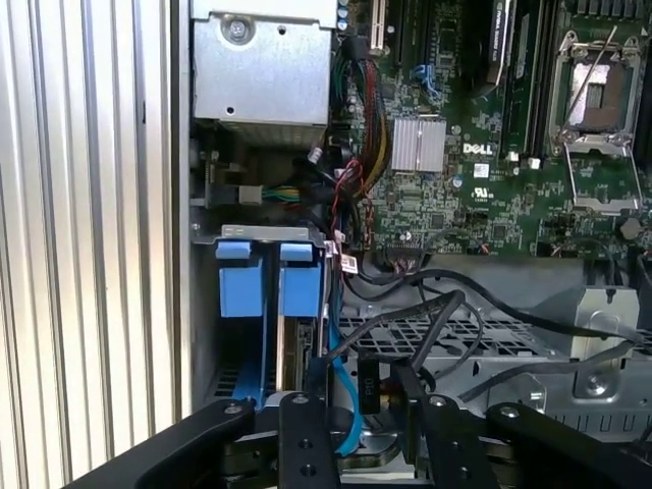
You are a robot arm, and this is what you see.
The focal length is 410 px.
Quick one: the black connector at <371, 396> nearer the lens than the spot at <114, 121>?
yes

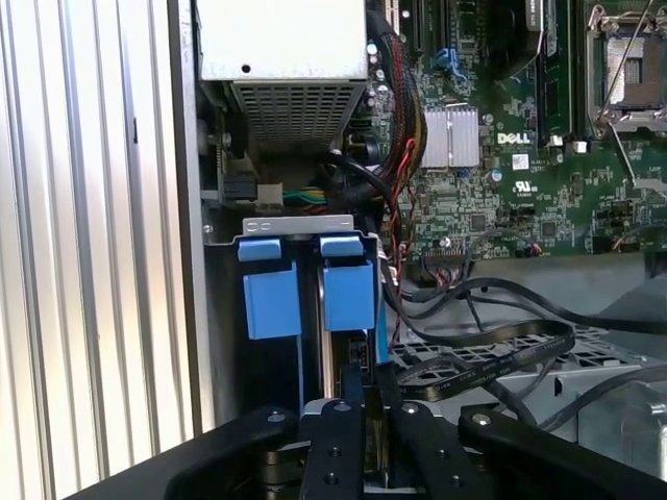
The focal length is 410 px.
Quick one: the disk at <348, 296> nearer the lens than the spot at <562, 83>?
yes

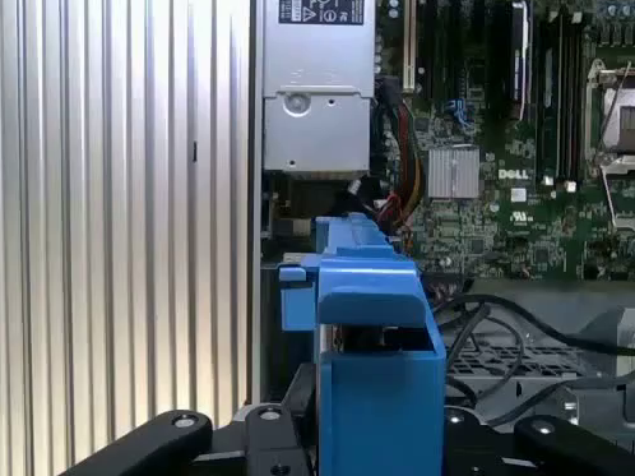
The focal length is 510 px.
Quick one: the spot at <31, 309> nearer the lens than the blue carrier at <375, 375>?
no

